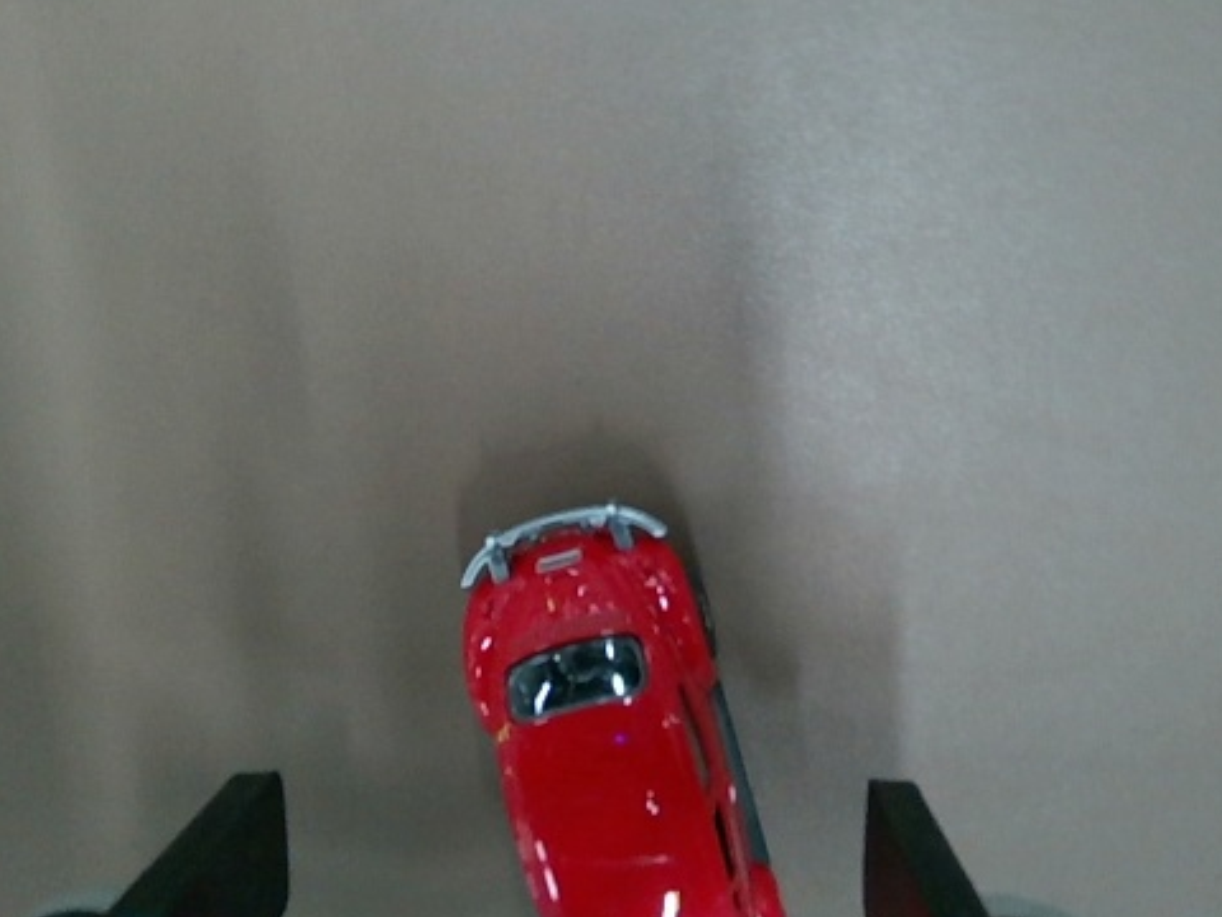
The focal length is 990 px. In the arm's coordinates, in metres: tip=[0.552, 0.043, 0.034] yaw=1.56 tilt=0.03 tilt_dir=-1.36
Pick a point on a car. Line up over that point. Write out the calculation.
Car: pixel (589, 653)
Going straight down, the gripper lands at: (585, 806)
Gap right in the picture ≈ 0.001 m
Gap up in the picture ≈ 0.025 m
Picture right, in the arm's axes = (cos(yaw), sin(yaw)) = (cos(1.56), sin(1.56)) = (0.011, 1.000)
Picture up, in the arm's axes = (-sin(yaw), cos(yaw)) = (-1.000, 0.011)
Move = gap right * picture right + gap up * picture up = 0.001 * (0.011, 1.000) + 0.025 * (-1.000, 0.011) = (-0.025, 0.001) m
New position = tip + move = (0.552, 0.043) + (-0.025, 0.001) = (0.527, 0.044) m
Distance to move = sqrt((-0.025)^2 + 0.001^2) = 0.025 m
Lined up to begin with (within 0.02 m)? 0.025 >= 0.02, so no
